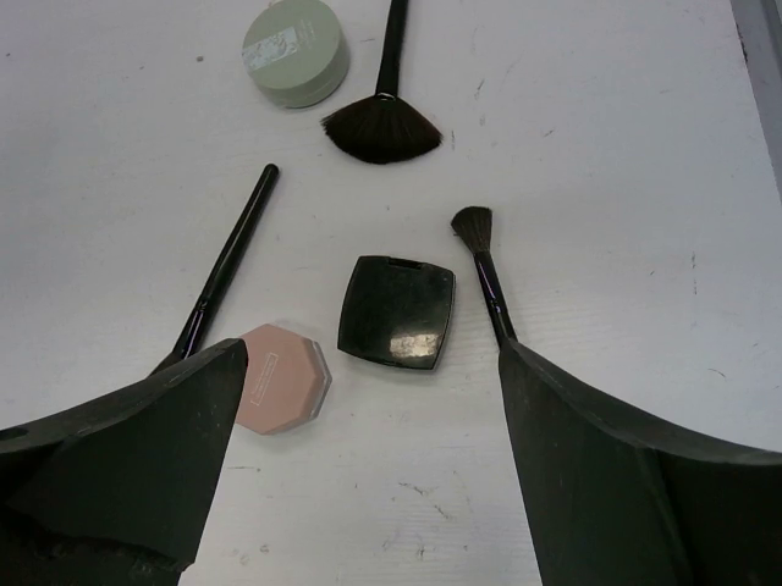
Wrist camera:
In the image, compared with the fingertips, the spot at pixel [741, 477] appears lower.
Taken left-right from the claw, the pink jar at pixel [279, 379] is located 6.2 centimeters left.
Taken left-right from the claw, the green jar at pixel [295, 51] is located 6.4 centimeters left.
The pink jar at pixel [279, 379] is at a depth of 29.1 centimeters.
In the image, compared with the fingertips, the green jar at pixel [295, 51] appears higher.
